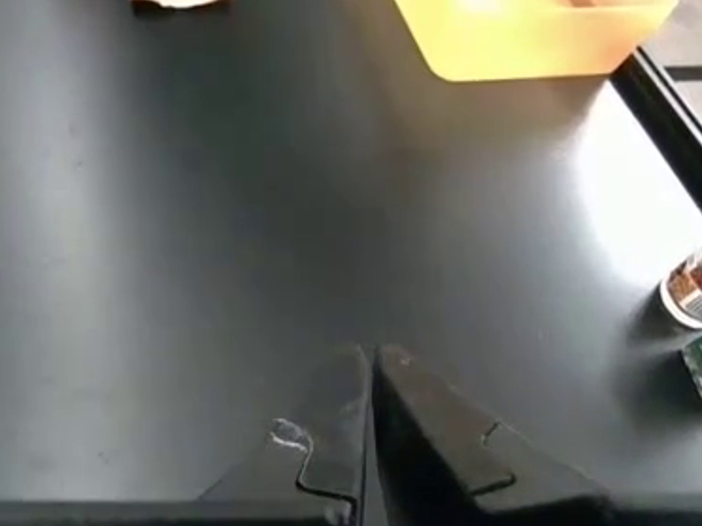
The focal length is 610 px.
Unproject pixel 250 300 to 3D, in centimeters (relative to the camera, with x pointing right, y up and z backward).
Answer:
(-5.5, -2.0, -33.0)

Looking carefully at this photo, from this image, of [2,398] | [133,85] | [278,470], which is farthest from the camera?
[133,85]

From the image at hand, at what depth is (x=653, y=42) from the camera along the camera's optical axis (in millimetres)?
2104

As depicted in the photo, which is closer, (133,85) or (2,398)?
(2,398)

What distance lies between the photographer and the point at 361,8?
49.2cm

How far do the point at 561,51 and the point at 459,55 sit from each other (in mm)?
83

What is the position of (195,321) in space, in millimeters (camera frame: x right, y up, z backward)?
(-81, -30, -316)

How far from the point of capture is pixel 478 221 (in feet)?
1.30

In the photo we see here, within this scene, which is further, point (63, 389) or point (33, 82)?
point (33, 82)

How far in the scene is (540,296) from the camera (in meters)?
0.38

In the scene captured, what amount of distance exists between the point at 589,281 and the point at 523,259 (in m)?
0.04

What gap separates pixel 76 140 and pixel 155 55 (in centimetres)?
9.3

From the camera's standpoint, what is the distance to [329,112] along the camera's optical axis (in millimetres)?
419

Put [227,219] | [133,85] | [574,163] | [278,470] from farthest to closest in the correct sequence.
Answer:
1. [574,163]
2. [133,85]
3. [227,219]
4. [278,470]

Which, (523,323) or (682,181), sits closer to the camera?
(523,323)

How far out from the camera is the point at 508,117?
45.5 cm

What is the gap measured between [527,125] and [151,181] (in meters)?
0.27

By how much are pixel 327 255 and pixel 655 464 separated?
0.689 ft

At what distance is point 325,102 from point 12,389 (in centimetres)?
26.5

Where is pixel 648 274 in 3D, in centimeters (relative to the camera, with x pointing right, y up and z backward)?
(18.9, -0.7, -40.2)

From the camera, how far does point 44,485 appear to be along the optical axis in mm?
261

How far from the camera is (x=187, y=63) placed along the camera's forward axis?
1.371 ft

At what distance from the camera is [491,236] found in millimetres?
391
